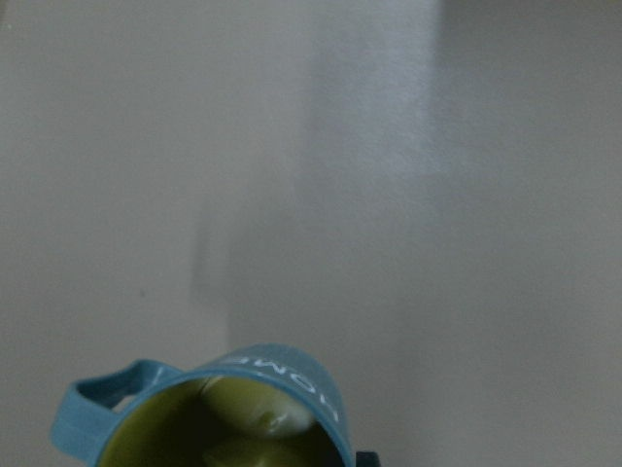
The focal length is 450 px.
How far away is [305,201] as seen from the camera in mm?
315

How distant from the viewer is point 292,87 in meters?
0.335

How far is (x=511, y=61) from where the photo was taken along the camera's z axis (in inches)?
12.59

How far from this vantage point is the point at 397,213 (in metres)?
0.306

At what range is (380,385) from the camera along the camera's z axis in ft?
0.932

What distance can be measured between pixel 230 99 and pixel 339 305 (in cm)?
17.3

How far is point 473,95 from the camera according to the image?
0.317 metres

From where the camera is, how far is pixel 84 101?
1.156ft

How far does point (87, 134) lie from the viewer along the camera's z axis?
34.6 cm

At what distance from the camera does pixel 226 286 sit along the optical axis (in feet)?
1.014

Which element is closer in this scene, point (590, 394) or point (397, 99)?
point (590, 394)

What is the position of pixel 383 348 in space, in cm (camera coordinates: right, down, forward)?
(4.6, 7.5, 28.9)

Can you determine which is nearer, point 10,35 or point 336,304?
point 336,304

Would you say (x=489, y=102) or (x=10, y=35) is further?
(x=10, y=35)

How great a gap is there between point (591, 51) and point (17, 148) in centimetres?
43.3

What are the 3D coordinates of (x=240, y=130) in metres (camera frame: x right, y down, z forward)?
(-0.053, -0.075, 0.332)

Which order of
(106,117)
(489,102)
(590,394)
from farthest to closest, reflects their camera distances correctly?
(106,117)
(489,102)
(590,394)

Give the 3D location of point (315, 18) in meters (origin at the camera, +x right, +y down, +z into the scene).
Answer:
(0.002, -0.163, 0.345)

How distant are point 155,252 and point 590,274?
29.0 centimetres

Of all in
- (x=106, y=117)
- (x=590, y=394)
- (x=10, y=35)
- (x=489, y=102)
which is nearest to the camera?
(x=590, y=394)

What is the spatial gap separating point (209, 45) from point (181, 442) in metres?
0.287

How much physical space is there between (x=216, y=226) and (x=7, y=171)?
0.176 meters

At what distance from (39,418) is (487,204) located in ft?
1.101
